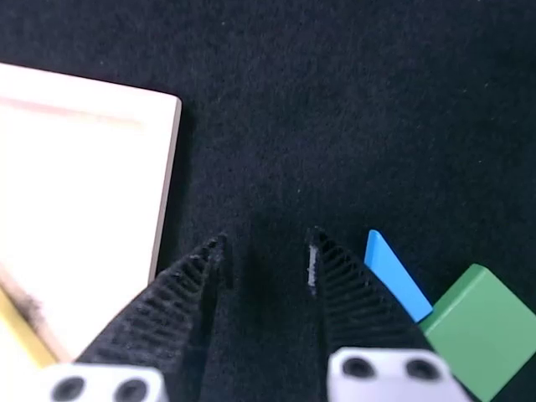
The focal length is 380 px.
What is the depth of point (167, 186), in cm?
13.5
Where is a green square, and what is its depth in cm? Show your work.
Location: (473, 326)
Endpoints: (443, 295), (520, 369)
Span in the image = sqrt((520 - 443)**2 + (369 - 295)**2) = 107 px
Actual span ~ 3.7 cm
Depth = focal length * actual span / span in the image = 380 * 3.7 / 107 = 13.1 cm
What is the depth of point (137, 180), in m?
0.135
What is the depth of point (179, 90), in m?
0.137
